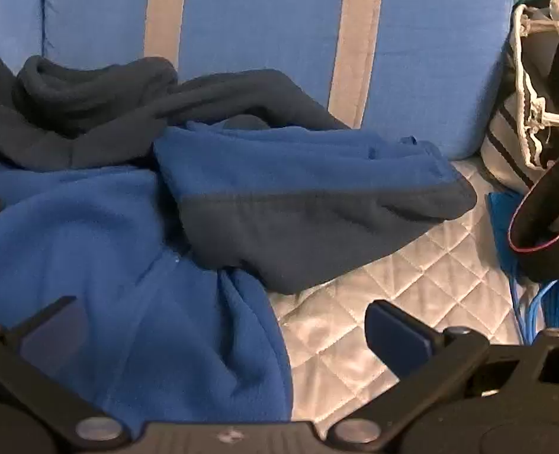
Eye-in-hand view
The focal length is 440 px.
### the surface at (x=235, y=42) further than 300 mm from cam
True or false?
true

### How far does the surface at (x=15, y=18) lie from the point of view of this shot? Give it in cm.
44.8

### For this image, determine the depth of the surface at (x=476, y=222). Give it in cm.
44.4

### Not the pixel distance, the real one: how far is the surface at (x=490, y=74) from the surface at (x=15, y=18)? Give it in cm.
59.4

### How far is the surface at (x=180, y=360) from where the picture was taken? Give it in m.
0.272

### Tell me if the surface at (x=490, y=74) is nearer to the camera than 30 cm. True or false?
false

